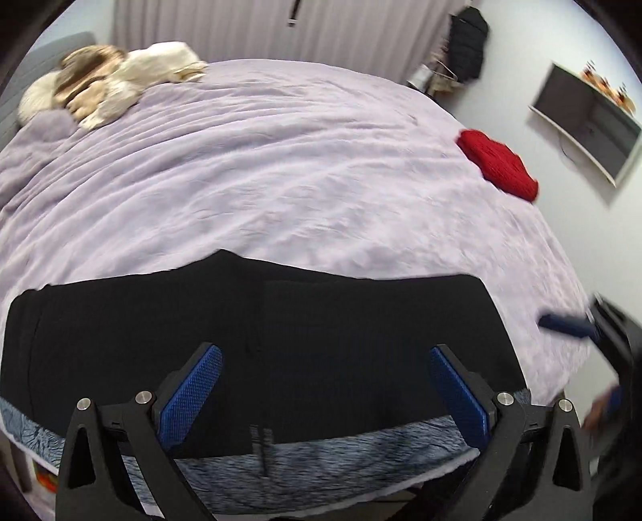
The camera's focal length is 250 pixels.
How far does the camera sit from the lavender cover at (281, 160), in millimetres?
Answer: Maybe 352 millimetres.
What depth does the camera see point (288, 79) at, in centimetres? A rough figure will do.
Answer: It's 70 centimetres away.
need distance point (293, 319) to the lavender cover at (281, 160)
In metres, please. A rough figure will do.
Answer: Just about 0.27 metres.
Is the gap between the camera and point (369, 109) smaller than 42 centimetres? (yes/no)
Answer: No.
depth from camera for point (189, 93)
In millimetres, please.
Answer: Looks like 502 millimetres.
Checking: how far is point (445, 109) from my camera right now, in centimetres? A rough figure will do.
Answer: It's about 157 centimetres away.
